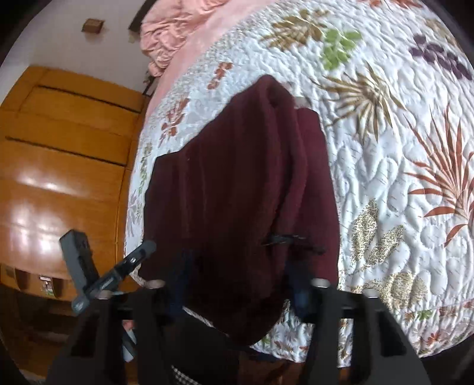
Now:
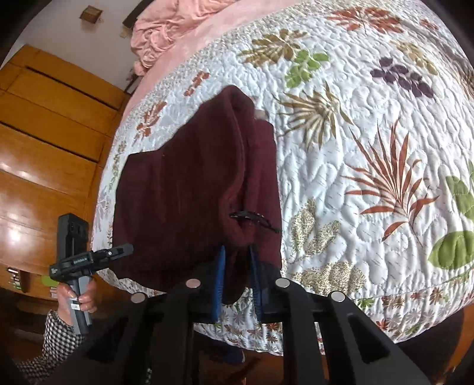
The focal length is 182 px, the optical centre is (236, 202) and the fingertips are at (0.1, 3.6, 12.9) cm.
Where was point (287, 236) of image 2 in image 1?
[347, 244]
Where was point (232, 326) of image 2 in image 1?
[282, 343]
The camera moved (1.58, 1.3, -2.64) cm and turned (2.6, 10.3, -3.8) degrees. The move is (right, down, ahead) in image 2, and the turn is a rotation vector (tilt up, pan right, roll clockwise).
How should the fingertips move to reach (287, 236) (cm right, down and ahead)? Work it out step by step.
In image 1: (347, 244)
Lens distortion: too large to triangulate
Estimated depth ≈ 15.9 cm
Right of the camera ≈ 4.6 cm
Down from the camera ≈ 3.1 cm
From the fingertips = (right, down, depth) − fingertips = (4.6, 3.1, 15.9) − (0.1, 3.6, 12.9) = (4.5, -0.5, 3.0) cm
If I closed now, would that point be between the fingertips? no
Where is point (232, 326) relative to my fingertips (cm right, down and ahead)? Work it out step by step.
In image 1: (282, 343)
Lens distortion: too large to triangulate
Estimated depth ≈ 15.7 cm
Right of the camera ≈ -0.5 cm
Down from the camera ≈ 12.9 cm
From the fingertips = (right, down, depth) − fingertips = (-0.5, 12.9, 15.7) − (0.1, 3.6, 12.9) = (-0.6, 9.3, 2.8) cm
If I closed now, would that point be between the fingertips? no
